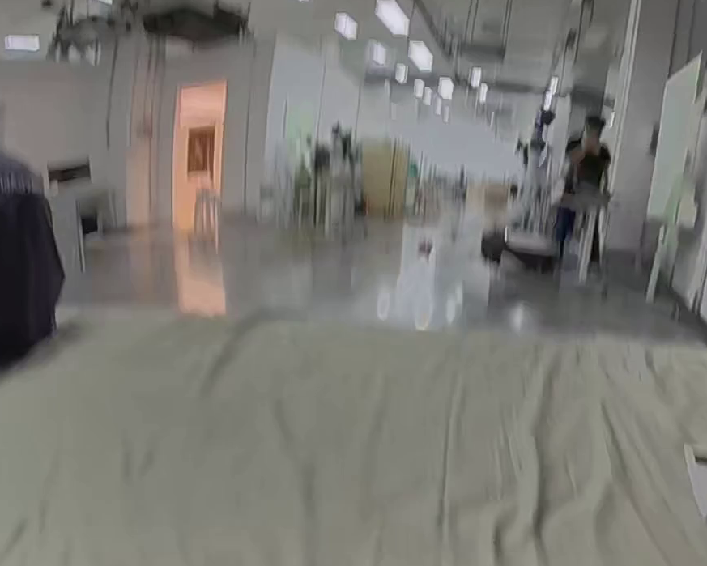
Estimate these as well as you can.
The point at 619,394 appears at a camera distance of 66 cm.
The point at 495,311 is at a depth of 288 cm.
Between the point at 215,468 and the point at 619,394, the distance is 63 cm.
